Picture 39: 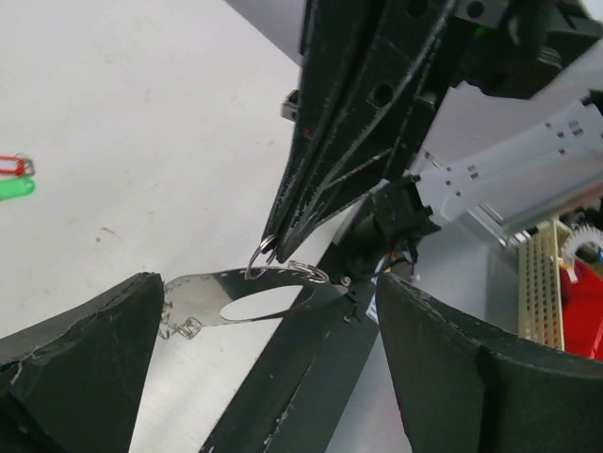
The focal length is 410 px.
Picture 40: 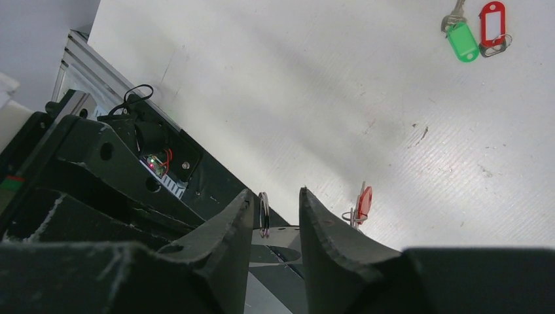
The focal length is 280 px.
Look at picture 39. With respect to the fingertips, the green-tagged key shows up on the left side of the frame.
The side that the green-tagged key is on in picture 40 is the right.
